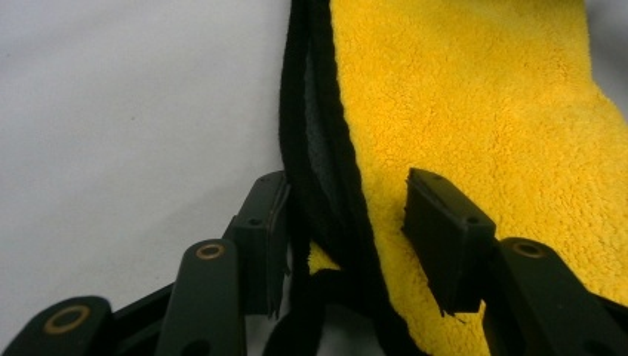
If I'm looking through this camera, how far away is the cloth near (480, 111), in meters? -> About 0.132 m
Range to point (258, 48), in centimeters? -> About 14.5 cm
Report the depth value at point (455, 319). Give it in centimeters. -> About 8.9 cm
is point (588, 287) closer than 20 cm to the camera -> Yes
